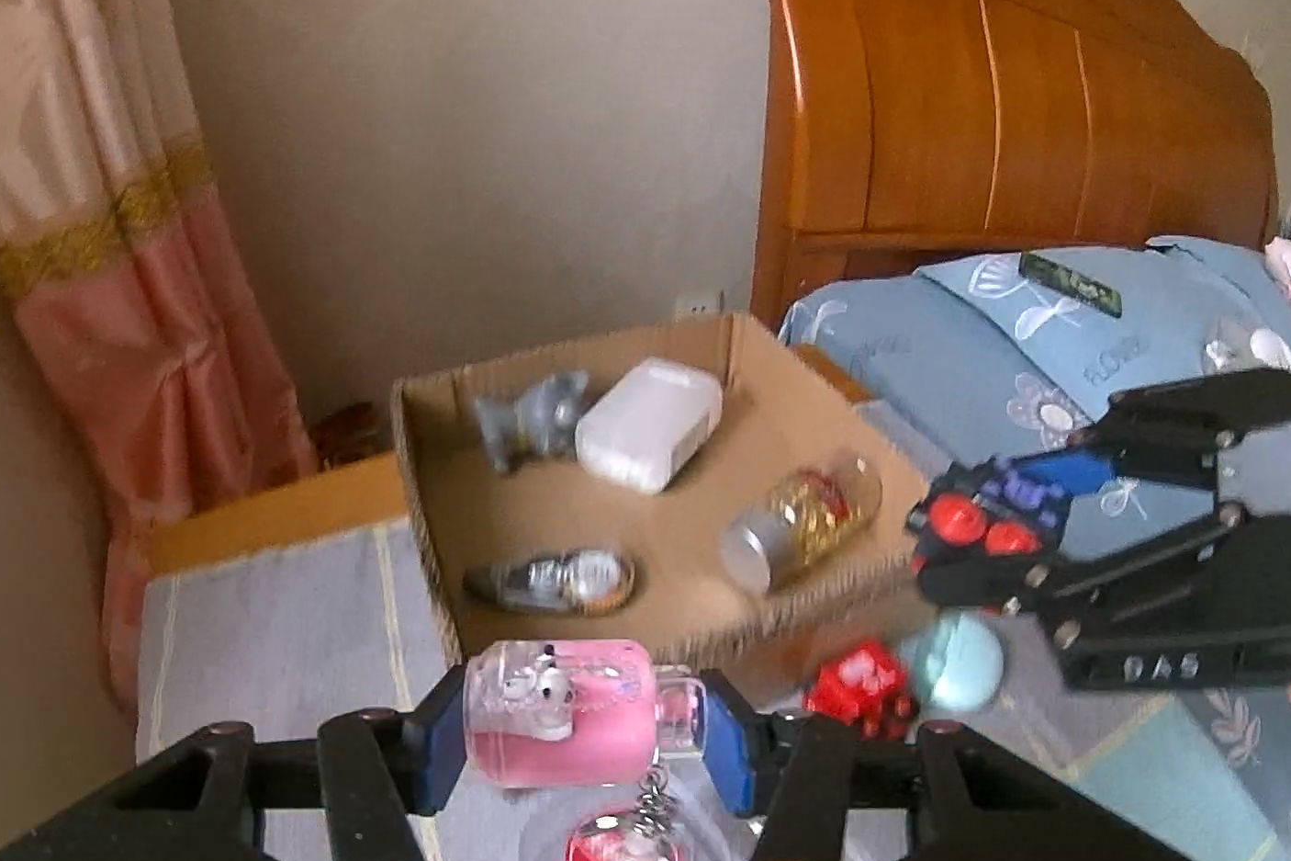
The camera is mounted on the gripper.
**Question:** Find the depth of the white case. Reply in plain English.
**Answer:** In camera coordinates, the white case has a depth of 401 millimetres.

**Question:** nearer the camera? the grey figurine or the pink keychain bottle
Reply in plain English.
**Answer:** The grey figurine and the pink keychain bottle differ in depth, and the closer of them is the pink keychain bottle.

**Question:** What would you say the width of the white case is? Reply in plain English.
**Answer:** A grasp on the white case requires a jaw opening of about 65 millimetres.

**Question:** How big is the white case along its longest side? Reply in plain English.
**Answer:** From one end to the other, the white case is roughly 94 millimetres.

**Question:** camera to the cardboard box distance pls
Reply in plain English.
**Answer:** In this image, the depth of the cardboard box is roughly 446 millimetres.

